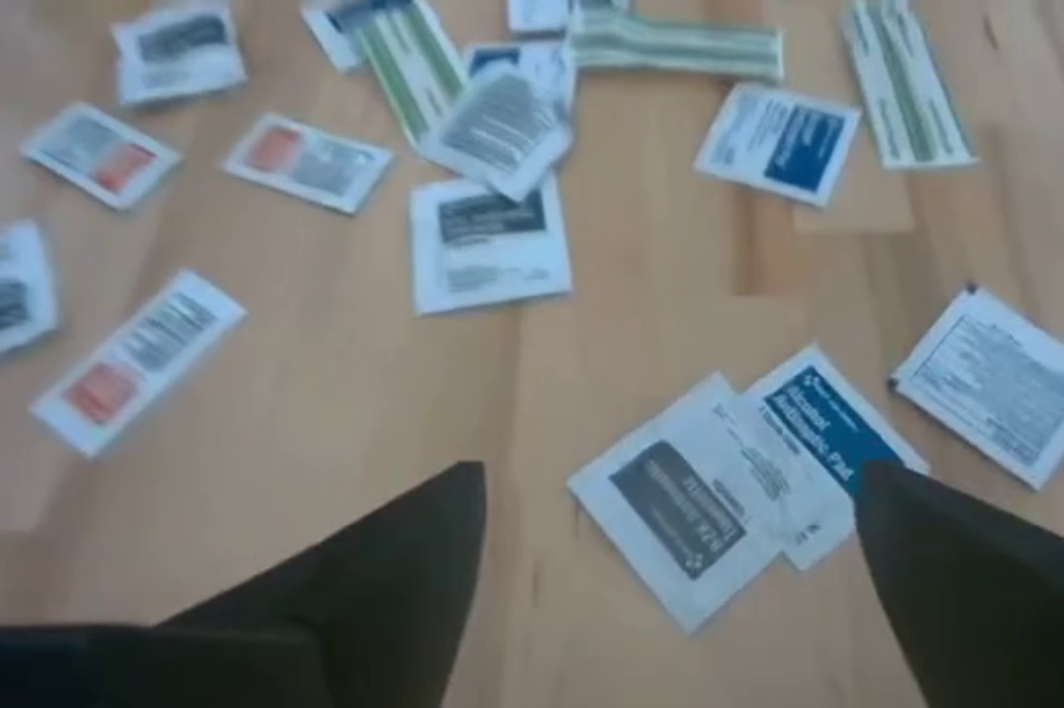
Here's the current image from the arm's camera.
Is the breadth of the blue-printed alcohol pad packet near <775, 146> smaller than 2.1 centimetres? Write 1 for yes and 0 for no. 0
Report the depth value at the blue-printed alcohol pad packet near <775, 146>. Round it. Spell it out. twenty-five centimetres
